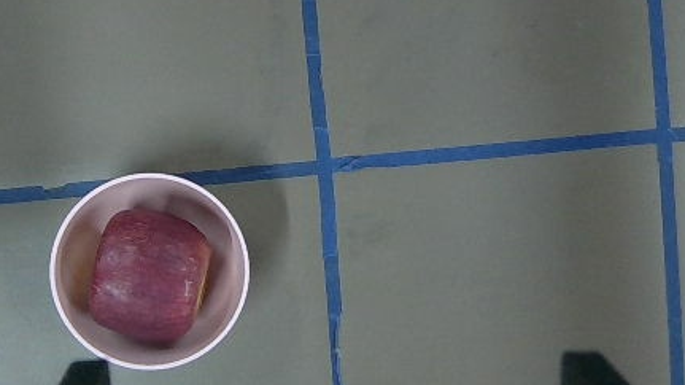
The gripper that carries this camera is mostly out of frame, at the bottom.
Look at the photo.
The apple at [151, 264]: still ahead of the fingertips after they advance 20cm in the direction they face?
yes
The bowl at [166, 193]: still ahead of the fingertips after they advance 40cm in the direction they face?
no
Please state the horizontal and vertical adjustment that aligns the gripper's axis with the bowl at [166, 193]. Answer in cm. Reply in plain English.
To line the gripper up with the bowl at [166, 193] in its own frame, it should move 8.6cm to the left and 3.0cm down.
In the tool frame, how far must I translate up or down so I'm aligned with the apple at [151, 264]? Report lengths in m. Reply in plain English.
The up/down offset of the apple at [151, 264] from the tool axis, in the gripper frame, is 0.067m down.
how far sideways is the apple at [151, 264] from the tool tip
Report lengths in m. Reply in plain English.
To be in line with the apple at [151, 264], the fingertips should slide 0.090m to the left.
